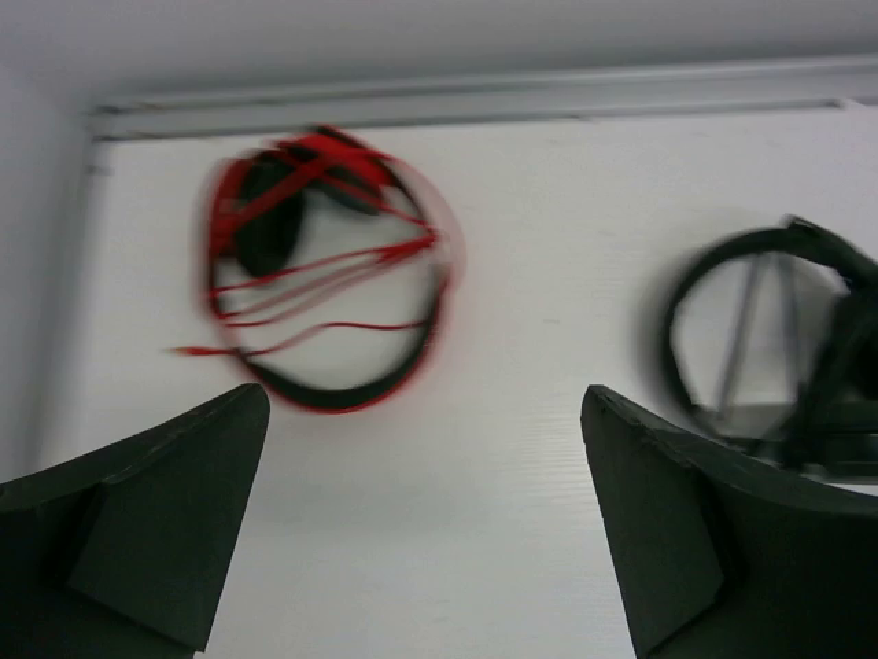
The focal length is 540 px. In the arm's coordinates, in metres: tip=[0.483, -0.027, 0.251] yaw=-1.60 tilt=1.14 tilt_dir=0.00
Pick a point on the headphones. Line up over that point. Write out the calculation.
Headphones: at (257, 212)
Going straight down, the gripper lands at: (461, 443)
Error right in the image: about -0.125 m
Error up in the image: about 0.142 m
Image right, in the arm's axes = (cos(yaw), sin(yaw)) = (cos(-1.60), sin(-1.60)) = (-0.029, -1.000)
Image up, in the arm's axes = (-sin(yaw), cos(yaw)) = (1.000, -0.029)
Move = error right * image right + error up * image up = -0.125 * (-0.029, -1.000) + 0.142 * (1.000, -0.029) = (0.146, 0.121) m
Goal = tip + move = (0.483, -0.027) + (0.146, 0.121) = (0.629, 0.094) m
Distance to move = sqrt(0.146^2 + 0.121^2) = 0.190 m
Lined up before moving (within 0.02 m)? 0.190 >= 0.02, so no
